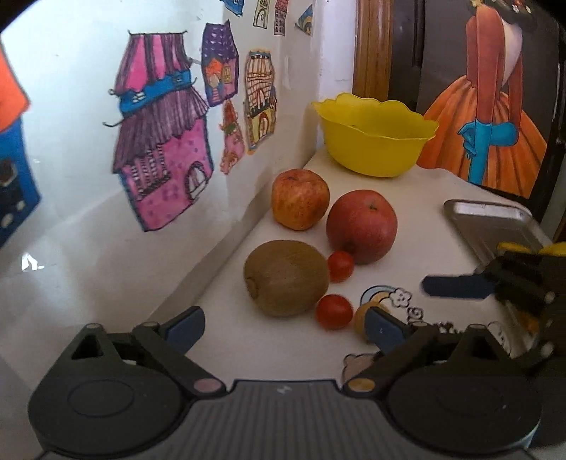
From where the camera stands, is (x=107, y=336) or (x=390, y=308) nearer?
(x=107, y=336)

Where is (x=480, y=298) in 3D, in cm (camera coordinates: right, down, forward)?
(14.1, 3.8, 14.7)

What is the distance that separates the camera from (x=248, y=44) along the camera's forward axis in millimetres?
178

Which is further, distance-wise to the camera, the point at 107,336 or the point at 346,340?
the point at 346,340

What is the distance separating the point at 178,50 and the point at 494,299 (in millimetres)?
334

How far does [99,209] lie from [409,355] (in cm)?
13.7

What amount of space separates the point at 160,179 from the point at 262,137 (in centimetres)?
14.9

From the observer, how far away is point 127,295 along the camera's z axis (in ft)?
0.386

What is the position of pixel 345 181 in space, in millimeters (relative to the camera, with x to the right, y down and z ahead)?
(94, -99, 391)

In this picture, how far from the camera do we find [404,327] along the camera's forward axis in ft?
0.330

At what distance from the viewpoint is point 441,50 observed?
48.8 cm

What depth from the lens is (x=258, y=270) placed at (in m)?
0.173

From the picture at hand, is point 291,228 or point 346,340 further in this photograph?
point 291,228

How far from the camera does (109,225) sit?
0.343 feet

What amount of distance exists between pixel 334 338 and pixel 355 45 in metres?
0.526

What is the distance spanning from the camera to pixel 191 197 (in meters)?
0.160

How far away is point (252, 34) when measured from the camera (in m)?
0.177

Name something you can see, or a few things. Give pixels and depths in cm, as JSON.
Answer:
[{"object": "metal tray", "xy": [492, 223], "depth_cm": 31.2}]
